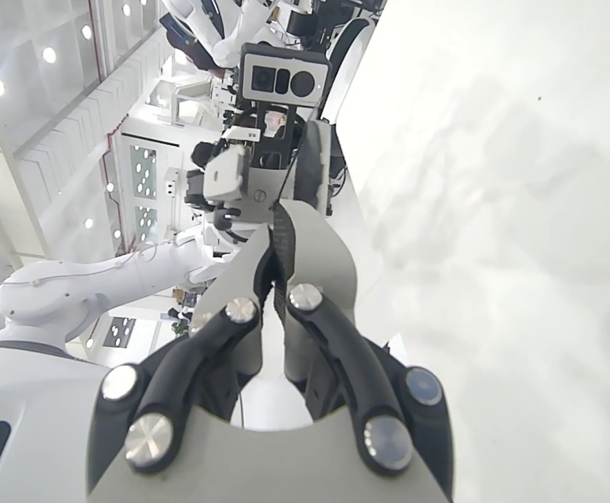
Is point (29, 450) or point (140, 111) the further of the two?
point (140, 111)

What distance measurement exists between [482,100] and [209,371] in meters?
0.267

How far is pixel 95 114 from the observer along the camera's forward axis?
179.42 inches

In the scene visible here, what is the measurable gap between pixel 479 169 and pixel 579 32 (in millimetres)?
87

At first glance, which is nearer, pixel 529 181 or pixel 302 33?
pixel 529 181

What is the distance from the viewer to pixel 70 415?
34.4cm

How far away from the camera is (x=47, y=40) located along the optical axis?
374.0cm

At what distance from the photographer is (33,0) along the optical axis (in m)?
3.368

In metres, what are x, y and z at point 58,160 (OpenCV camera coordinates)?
(-3.711, -1.394, 4.266)

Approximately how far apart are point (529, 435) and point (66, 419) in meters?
0.426

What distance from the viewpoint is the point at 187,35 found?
135.9 centimetres

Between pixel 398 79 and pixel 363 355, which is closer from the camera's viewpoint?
pixel 363 355

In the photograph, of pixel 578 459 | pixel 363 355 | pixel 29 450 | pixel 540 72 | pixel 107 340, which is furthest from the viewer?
pixel 107 340

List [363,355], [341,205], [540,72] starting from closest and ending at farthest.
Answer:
[363,355]
[540,72]
[341,205]

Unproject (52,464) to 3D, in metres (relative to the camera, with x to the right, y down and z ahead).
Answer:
(-0.258, 0.217, 0.312)

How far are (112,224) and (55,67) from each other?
2.776 metres

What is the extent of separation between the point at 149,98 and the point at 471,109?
271.05 inches

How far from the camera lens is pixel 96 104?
4.515 meters

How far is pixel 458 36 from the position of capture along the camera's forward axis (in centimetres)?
26.8

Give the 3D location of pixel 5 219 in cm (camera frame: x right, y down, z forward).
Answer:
(-429.7, -46.8, 405.1)

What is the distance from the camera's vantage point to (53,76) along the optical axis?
157.82 inches

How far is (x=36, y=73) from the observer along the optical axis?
3738mm

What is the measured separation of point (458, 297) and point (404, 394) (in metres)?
0.184
